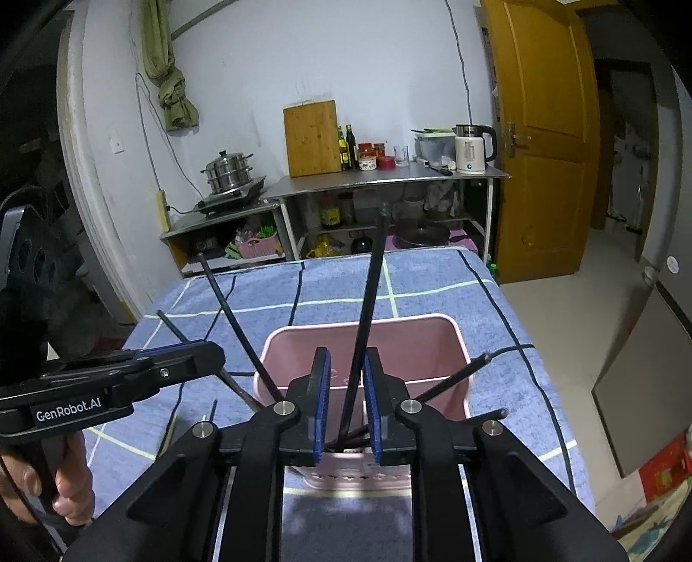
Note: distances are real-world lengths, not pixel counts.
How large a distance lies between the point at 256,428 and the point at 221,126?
5.865 ft

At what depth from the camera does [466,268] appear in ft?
1.530

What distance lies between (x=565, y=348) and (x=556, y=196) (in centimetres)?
86.5

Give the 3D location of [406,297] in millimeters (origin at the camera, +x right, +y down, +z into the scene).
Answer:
(106, 11, 439)

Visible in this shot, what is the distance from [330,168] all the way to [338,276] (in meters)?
1.102

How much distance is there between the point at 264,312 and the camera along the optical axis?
463mm

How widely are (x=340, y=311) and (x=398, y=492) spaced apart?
11.43 inches

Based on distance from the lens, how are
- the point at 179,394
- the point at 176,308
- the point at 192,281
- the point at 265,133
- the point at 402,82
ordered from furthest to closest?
1. the point at 265,133
2. the point at 402,82
3. the point at 192,281
4. the point at 176,308
5. the point at 179,394

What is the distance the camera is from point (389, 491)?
19.9cm

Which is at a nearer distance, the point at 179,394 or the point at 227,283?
the point at 179,394

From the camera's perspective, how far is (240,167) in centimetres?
121.6

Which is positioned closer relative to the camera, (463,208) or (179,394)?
(179,394)

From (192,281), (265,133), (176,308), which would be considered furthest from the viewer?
(265,133)

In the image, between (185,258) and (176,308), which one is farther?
(185,258)

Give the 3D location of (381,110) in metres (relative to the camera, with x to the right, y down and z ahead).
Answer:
(0.214, -1.027, 1.257)

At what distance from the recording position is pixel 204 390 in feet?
1.087

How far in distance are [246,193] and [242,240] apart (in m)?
0.247

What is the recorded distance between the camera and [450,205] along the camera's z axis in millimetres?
1396

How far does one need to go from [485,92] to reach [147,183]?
201.9 centimetres

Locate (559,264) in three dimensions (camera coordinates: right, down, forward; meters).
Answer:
(1.483, -0.183, 1.375)

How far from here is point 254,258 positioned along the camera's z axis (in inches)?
50.99

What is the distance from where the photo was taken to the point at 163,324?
48.0 centimetres

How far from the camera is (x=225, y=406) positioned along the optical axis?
1.006 ft
